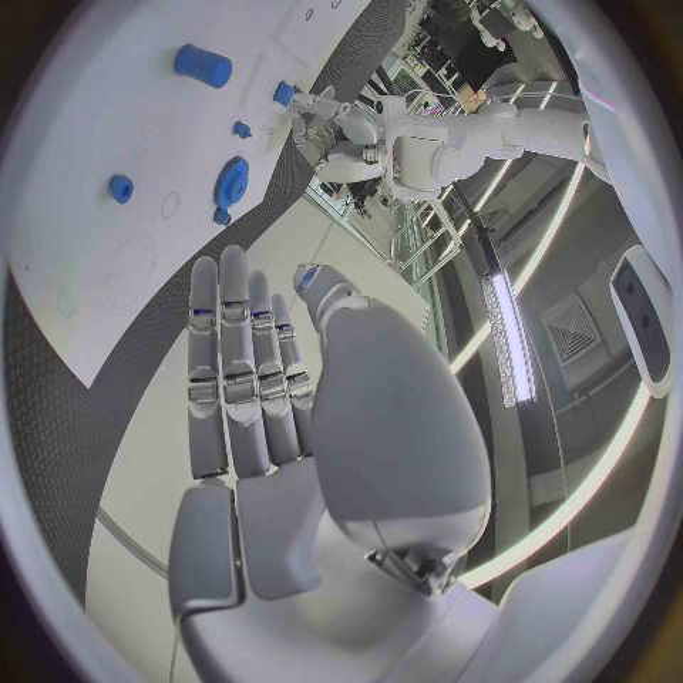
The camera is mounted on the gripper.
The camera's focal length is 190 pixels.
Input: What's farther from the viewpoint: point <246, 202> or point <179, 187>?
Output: point <246, 202>
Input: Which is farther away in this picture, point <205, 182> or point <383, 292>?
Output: point <383, 292>
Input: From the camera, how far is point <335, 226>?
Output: 1.27 m
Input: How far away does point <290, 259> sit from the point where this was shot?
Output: 1.26 m
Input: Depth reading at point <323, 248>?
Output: 1.30 m
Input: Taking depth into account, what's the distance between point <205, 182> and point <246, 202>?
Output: 0.15 m
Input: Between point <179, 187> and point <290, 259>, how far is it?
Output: 1.19 m
